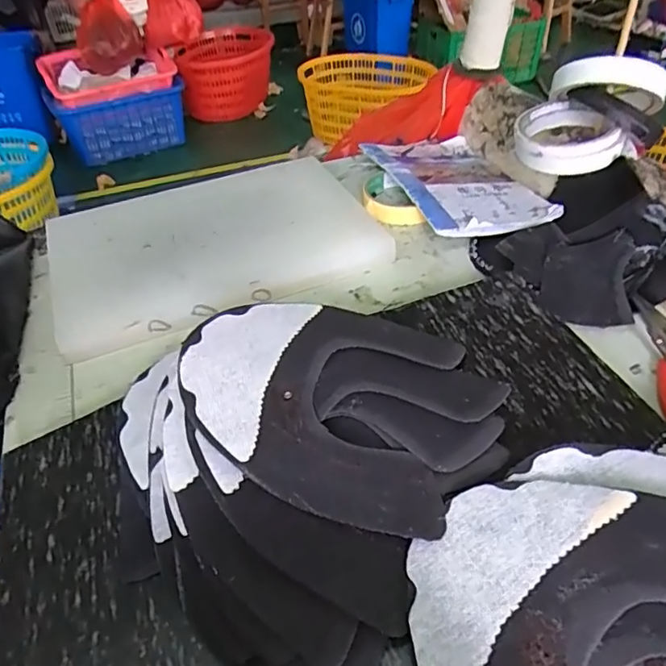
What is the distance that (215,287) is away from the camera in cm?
46.5

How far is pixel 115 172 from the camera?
2.34 m

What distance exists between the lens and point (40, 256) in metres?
0.56

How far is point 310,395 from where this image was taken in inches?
12.97

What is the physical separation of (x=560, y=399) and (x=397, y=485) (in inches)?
5.40

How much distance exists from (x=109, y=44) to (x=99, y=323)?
201.7cm

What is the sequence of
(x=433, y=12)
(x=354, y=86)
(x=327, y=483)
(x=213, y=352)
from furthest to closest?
(x=433, y=12) > (x=354, y=86) > (x=213, y=352) > (x=327, y=483)

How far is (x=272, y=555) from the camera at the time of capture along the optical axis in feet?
0.87

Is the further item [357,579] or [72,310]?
[72,310]

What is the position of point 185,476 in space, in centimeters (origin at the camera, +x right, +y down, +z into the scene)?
(-8.1, 7.9, 29.7)

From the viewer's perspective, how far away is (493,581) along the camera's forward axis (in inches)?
10.06

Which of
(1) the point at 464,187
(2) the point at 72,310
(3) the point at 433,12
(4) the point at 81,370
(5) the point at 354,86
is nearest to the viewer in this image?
(4) the point at 81,370

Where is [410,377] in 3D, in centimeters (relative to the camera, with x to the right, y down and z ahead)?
(5.0, 2.9, 34.5)

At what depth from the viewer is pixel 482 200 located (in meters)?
0.54

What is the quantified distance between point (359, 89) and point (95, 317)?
183.8cm

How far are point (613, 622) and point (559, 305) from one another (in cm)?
25.9

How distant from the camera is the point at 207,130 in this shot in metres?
2.33

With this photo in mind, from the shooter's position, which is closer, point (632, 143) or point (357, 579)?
point (357, 579)

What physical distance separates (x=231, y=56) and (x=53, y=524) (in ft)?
6.73

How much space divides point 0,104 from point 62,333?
2.48 m

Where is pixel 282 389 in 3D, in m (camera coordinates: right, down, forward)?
(-0.031, 0.035, 0.334)

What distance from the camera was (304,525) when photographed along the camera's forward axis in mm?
276

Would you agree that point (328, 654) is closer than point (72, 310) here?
Yes
